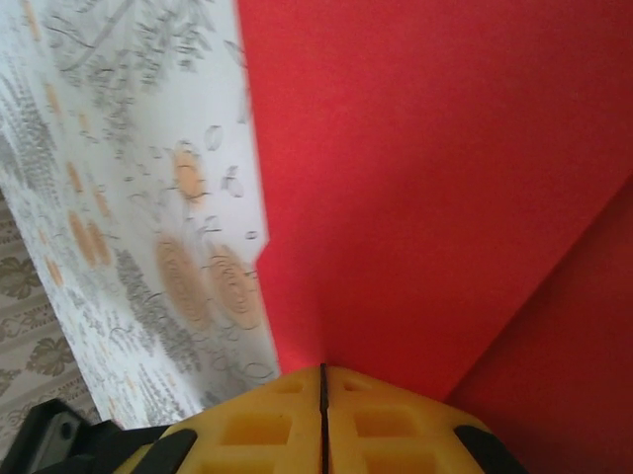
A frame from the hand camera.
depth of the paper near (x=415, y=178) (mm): 63
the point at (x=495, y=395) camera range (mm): 66
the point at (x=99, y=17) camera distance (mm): 126
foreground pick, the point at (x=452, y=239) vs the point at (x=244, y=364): point at (x=452, y=239)
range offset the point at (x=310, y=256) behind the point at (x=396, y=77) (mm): 29
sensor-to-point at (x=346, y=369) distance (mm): 86
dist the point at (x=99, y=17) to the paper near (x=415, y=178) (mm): 125
